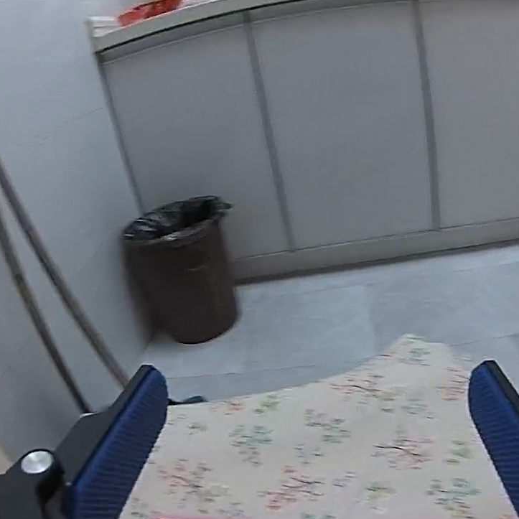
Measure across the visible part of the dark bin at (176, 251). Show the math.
Actual size ≈ 36.3 cm
Edge pixels: (175, 202), (185, 343)
Size in pixels = √((185 - 175)² + (343 - 202)²) = 141 px
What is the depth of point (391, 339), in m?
0.97
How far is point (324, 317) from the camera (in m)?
1.09
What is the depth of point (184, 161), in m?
1.10
